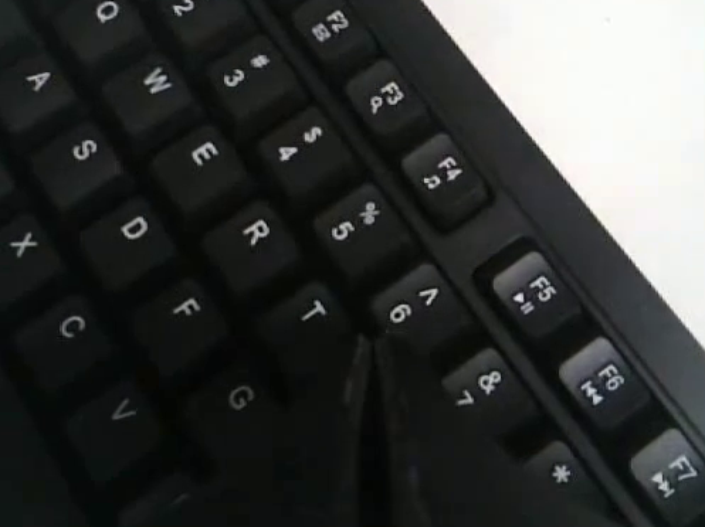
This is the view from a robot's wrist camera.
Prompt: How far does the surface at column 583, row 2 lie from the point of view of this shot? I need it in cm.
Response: 15.9 centimeters

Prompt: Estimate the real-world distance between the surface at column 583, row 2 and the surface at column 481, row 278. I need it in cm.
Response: 7.5 centimeters

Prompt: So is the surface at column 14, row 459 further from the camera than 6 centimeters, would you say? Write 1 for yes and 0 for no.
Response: 1

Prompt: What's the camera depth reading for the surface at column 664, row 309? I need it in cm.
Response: 13.1 centimeters

